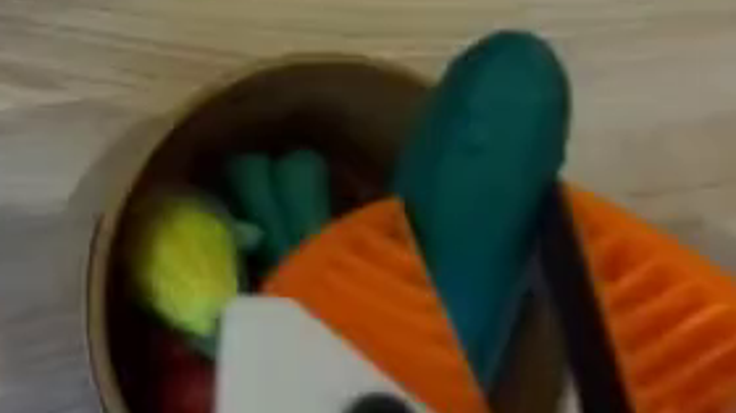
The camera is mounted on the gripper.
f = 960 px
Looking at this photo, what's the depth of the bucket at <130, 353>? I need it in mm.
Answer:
267 millimetres
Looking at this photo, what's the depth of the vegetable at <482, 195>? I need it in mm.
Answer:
183 millimetres
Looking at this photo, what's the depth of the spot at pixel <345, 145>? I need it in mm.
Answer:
302 millimetres
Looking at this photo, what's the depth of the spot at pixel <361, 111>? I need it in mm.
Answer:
287 millimetres
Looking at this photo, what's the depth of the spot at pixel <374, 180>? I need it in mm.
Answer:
309 millimetres
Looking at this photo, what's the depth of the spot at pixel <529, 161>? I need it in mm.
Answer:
187 millimetres
